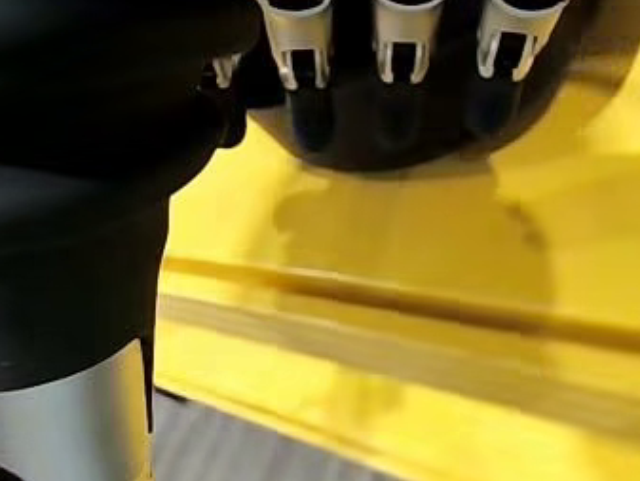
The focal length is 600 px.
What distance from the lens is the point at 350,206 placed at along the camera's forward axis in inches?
8.86

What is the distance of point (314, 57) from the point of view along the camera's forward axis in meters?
0.151

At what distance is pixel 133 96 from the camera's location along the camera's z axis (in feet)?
0.191

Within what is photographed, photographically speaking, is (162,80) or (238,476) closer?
(162,80)

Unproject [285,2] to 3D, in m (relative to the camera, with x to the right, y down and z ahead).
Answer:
(-0.007, -0.053, 0.135)

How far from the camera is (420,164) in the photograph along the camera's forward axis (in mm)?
208

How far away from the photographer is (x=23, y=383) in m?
0.071

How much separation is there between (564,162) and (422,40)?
7.2cm

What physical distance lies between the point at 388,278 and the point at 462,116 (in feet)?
0.201

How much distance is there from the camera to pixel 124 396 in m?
0.079

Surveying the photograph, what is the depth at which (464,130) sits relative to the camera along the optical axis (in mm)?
186

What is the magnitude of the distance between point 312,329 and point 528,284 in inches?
3.15

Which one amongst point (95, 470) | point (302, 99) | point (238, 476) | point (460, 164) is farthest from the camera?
point (238, 476)

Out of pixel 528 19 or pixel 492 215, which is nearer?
pixel 528 19

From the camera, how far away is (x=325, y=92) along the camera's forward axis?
0.162 metres

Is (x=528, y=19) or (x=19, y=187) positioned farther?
(x=528, y=19)

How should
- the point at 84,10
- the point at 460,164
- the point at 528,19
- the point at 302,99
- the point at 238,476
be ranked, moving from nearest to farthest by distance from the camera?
the point at 84,10 < the point at 528,19 < the point at 302,99 < the point at 460,164 < the point at 238,476

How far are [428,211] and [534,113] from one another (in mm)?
48

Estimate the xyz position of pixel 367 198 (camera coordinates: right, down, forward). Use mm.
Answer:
(18, -16, 222)

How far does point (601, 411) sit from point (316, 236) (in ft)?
0.378

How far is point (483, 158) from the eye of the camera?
201 millimetres

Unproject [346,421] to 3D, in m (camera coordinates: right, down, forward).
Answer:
(0.028, 0.186, 0.613)
